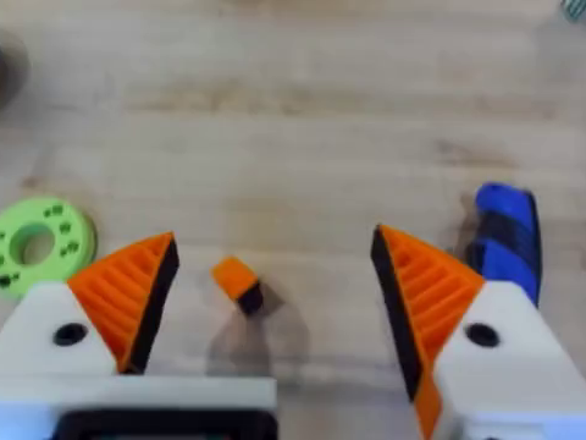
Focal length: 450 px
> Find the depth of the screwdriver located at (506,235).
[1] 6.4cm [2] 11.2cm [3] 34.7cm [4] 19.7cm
[3]
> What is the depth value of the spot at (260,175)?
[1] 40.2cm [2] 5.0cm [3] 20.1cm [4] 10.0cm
[1]
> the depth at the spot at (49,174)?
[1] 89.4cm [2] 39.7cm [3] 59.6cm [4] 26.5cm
[2]
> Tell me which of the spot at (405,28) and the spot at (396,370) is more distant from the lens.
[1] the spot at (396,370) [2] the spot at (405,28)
[2]
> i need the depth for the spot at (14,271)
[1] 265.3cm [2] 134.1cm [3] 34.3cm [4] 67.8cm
[3]
